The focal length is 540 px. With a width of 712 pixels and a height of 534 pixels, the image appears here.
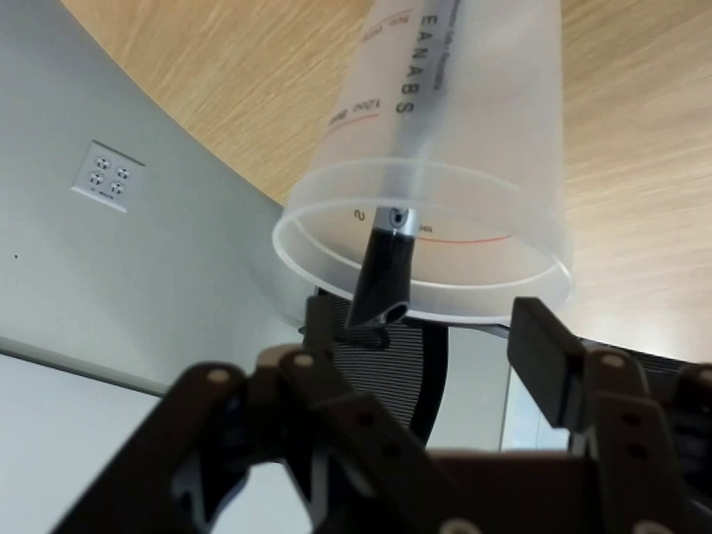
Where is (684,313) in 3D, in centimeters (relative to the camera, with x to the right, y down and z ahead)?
(25.8, 3.7, 44.8)

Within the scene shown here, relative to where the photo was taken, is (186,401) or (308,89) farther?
(308,89)

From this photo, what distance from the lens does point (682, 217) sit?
12.75 inches

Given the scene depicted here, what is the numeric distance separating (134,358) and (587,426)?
3.826 feet

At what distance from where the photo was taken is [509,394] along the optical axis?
204.0 cm

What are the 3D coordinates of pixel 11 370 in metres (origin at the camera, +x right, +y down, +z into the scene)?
(-0.650, 0.195, 0.986)

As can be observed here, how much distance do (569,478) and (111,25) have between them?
0.27m

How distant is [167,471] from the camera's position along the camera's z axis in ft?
0.28

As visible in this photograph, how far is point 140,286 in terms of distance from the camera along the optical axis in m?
1.16

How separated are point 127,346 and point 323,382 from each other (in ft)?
3.71

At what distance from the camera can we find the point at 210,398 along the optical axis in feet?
0.35

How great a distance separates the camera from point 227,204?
1318 mm

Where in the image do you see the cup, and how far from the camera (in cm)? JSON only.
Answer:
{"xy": [501, 133], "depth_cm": 15.9}

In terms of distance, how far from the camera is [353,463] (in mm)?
85

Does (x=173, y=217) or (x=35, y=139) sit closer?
(x=35, y=139)

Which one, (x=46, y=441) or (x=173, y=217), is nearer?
(x=46, y=441)

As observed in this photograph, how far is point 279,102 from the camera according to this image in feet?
0.95

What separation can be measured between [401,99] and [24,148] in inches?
44.48
